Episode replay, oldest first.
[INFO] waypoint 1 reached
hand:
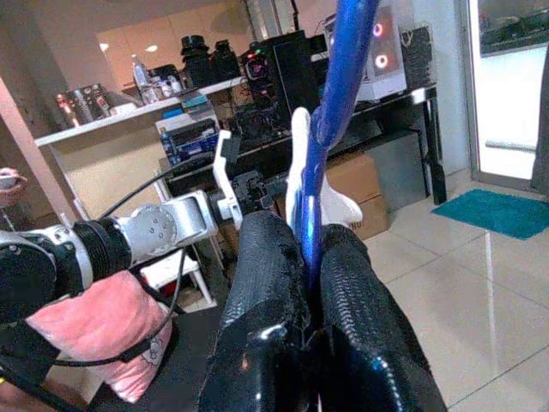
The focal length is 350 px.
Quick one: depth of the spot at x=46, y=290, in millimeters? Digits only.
300
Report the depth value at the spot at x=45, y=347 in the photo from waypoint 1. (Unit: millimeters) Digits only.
817
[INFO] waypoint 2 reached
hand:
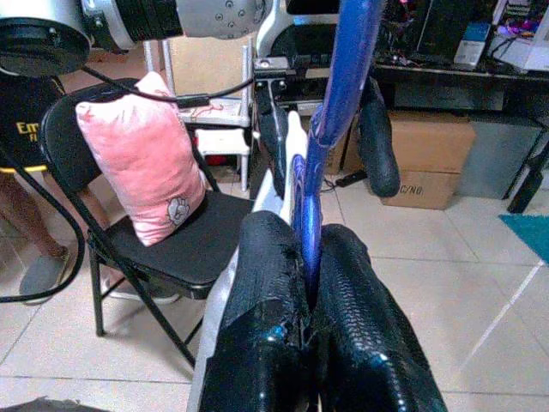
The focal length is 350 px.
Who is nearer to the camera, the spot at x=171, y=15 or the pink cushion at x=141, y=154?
spot at x=171, y=15
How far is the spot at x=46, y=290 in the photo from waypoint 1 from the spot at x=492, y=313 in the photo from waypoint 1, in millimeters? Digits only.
1217
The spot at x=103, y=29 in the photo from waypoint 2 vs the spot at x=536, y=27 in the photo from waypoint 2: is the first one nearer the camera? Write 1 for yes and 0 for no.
1
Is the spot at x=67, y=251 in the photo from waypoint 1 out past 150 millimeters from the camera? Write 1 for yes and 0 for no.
1
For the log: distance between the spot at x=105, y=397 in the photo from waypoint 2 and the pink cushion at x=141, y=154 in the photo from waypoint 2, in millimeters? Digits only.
651
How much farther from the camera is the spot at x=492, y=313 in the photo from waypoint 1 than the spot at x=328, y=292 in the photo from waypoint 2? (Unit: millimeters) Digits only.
1017
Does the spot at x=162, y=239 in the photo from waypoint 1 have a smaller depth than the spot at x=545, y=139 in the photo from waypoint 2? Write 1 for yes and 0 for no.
1
